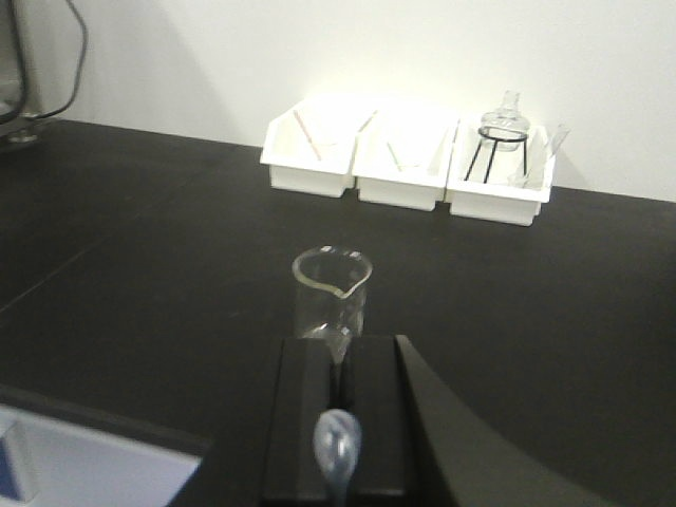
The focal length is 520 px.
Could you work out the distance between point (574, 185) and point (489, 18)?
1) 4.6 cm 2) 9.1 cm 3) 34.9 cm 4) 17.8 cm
3) 34.9 cm
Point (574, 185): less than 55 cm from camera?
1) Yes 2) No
2) No
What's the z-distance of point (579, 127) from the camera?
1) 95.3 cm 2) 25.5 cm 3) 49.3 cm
1) 95.3 cm
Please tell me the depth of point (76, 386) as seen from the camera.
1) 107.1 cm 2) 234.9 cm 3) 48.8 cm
3) 48.8 cm
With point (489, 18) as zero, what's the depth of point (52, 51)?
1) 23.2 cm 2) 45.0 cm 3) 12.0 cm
1) 23.2 cm
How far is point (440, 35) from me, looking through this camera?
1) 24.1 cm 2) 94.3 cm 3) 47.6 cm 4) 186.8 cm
2) 94.3 cm
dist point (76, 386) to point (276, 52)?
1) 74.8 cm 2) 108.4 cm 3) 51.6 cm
1) 74.8 cm
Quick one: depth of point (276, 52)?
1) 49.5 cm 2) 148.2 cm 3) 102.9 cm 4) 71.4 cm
3) 102.9 cm
